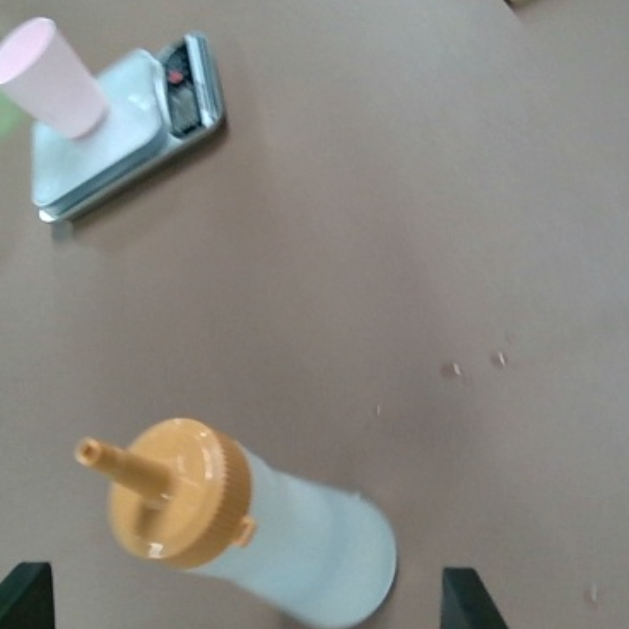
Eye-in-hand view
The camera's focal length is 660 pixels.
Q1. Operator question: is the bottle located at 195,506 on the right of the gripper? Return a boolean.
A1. false

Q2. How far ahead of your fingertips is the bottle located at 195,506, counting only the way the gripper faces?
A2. roughly 61 mm

